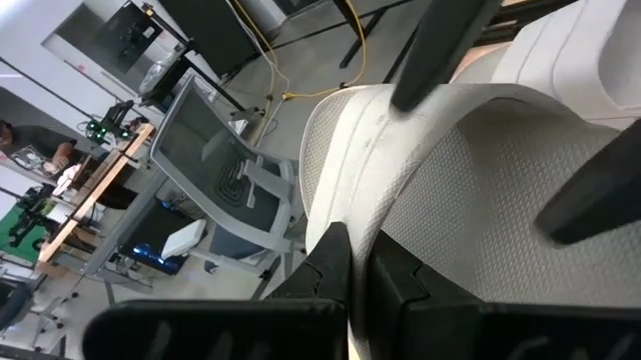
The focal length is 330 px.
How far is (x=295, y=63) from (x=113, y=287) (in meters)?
3.076

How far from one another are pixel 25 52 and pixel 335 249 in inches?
182.54

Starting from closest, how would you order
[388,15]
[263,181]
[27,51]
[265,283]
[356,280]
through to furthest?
[356,280], [263,181], [265,283], [388,15], [27,51]

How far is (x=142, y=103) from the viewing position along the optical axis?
2988mm

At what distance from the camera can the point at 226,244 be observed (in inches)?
53.65

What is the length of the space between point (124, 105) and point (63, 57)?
4.298 ft

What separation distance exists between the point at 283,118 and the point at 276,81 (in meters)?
0.897

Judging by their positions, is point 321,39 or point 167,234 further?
point 321,39

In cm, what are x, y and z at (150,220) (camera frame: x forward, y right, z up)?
(253.9, -135.7, -29.3)

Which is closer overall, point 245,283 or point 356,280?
point 356,280

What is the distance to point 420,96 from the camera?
8.6 cm

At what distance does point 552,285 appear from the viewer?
4.62 inches

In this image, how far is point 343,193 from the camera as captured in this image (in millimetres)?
110

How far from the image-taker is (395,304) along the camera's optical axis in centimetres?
6.4

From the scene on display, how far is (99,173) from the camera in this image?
2.651m

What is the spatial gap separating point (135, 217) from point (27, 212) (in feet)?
3.127

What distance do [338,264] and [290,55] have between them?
4.220 meters

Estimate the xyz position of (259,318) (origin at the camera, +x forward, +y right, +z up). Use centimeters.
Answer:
(3.5, -0.7, -1.5)

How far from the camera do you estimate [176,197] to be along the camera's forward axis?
2.838 m

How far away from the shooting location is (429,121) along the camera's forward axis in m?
0.083

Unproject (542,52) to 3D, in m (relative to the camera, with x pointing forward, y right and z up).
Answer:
(0.227, 0.155, 0.093)

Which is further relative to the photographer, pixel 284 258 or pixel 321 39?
pixel 321 39

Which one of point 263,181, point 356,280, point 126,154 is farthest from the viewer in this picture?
point 126,154
